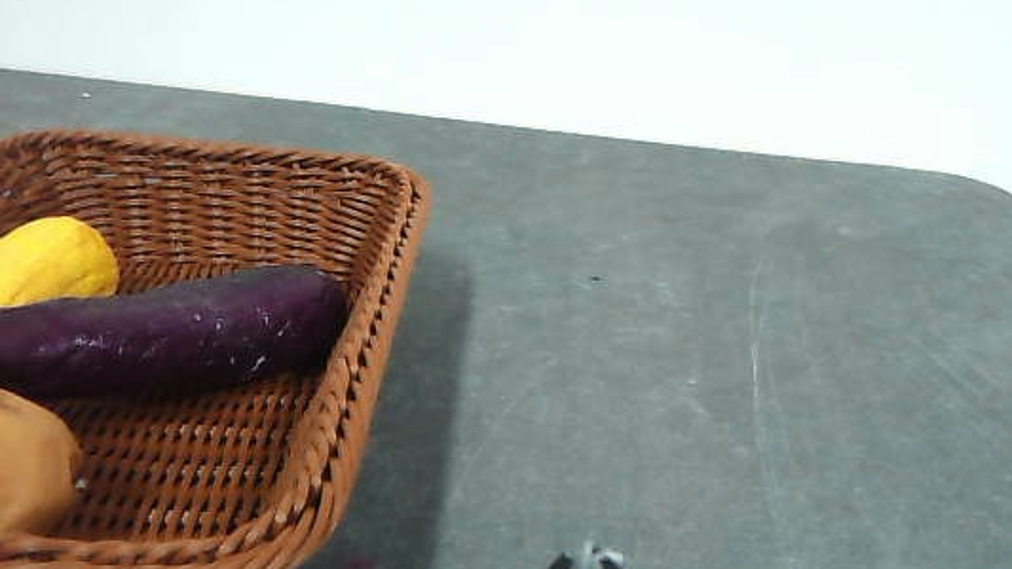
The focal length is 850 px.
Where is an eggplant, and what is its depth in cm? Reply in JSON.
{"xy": [224, 330], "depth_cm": 31.0}
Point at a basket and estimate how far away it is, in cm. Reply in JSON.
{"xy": [217, 492], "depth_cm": 29.2}
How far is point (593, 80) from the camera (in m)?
0.704
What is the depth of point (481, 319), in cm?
44.0
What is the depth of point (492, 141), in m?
0.686
